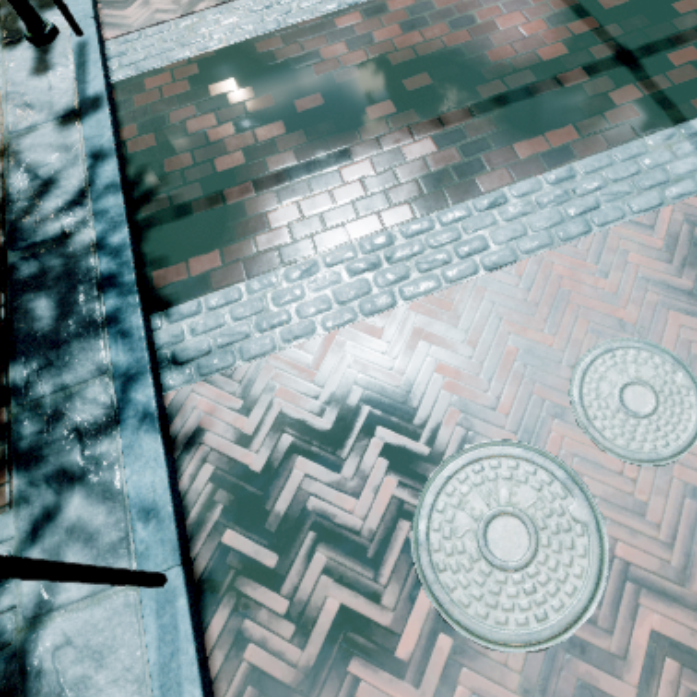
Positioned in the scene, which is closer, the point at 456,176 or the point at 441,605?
the point at 441,605

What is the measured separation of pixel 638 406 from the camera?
11.3 ft

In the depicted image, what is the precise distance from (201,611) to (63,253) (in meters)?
2.63

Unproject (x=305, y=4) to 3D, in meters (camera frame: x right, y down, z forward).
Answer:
(-0.41, -3.30, 5.30)

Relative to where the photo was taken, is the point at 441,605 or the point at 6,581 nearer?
the point at 441,605

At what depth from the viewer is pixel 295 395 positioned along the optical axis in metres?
3.85

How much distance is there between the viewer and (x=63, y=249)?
4421 millimetres

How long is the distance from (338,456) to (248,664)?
1124 mm

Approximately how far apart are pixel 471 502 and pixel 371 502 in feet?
1.86

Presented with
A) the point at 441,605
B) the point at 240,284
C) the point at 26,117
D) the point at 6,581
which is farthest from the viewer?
the point at 26,117

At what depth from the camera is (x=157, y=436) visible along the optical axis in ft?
12.3

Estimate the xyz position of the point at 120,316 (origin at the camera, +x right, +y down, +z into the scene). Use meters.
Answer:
(-1.51, -0.25, 4.11)

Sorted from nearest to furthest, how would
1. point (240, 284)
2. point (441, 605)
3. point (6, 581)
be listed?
1. point (441, 605)
2. point (6, 581)
3. point (240, 284)

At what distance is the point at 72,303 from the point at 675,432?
3.96m

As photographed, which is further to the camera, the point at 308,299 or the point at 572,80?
the point at 572,80

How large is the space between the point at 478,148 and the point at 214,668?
12.2 feet

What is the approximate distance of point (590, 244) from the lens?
3.90 m

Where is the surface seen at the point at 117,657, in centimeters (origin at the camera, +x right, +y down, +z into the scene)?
(-115, 153, 334)

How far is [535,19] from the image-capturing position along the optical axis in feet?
15.7

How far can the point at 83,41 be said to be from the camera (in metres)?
5.33

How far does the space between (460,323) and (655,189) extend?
1.76 meters

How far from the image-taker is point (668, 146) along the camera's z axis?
160 inches

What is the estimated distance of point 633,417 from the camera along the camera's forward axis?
3432mm
